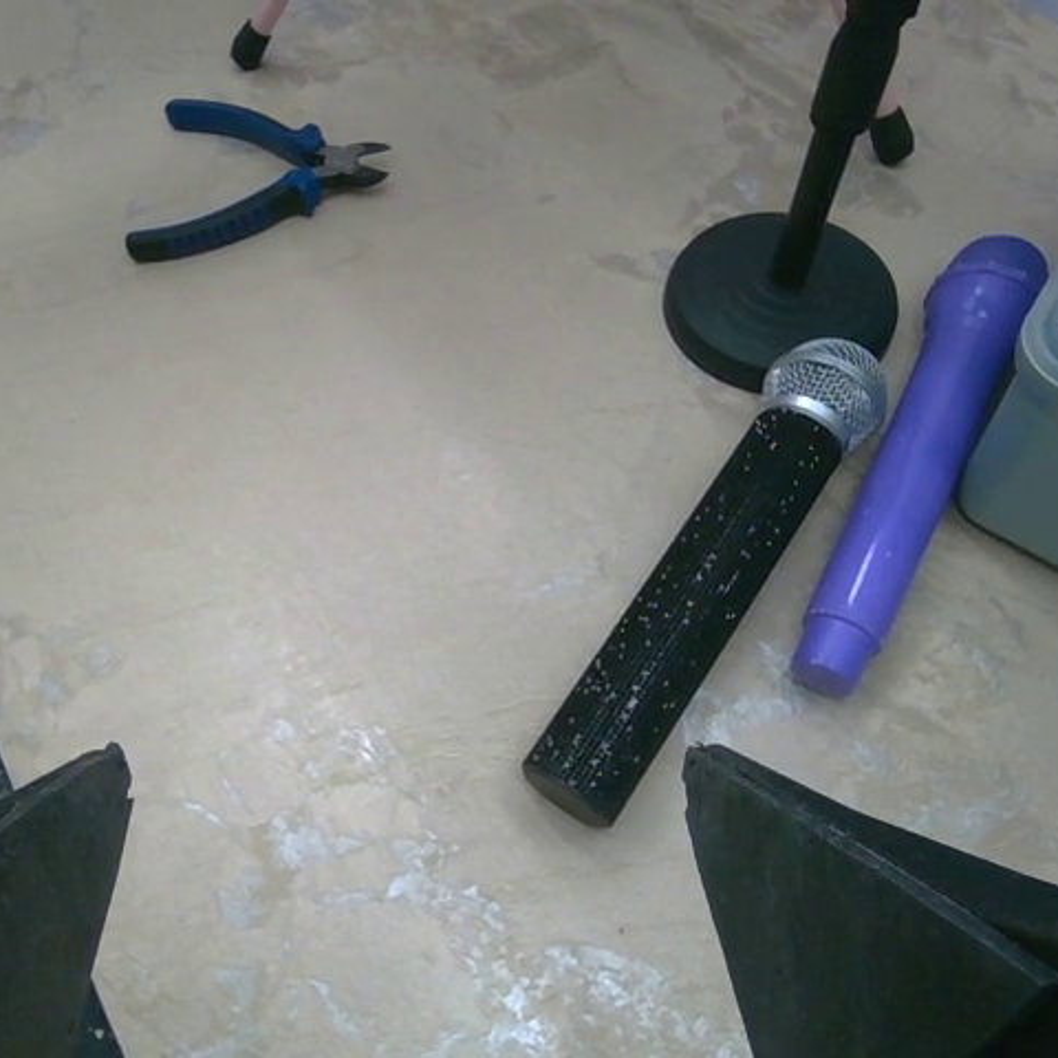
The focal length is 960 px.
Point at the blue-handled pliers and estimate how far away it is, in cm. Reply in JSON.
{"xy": [329, 166], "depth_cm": 52.9}
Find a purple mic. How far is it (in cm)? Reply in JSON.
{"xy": [984, 292], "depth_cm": 41.5}
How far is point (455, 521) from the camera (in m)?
0.430
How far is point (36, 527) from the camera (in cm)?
44.8
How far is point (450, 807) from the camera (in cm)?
36.7
